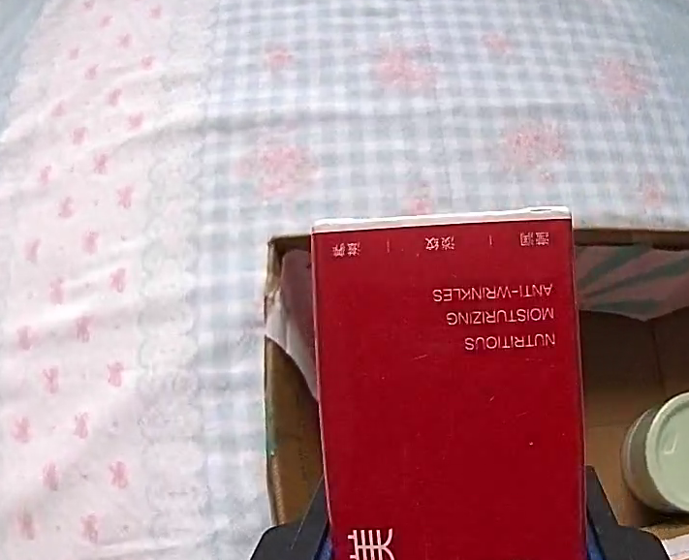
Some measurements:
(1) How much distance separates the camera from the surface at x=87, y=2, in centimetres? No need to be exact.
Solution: roughly 46 cm
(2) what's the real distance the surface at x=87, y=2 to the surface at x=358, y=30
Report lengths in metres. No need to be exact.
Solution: roughly 0.25 m
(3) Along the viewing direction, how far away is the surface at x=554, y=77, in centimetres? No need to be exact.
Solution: roughly 41 cm
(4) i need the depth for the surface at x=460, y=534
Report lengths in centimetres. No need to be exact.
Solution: roughly 8 cm
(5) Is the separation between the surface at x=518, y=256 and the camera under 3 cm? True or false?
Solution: false
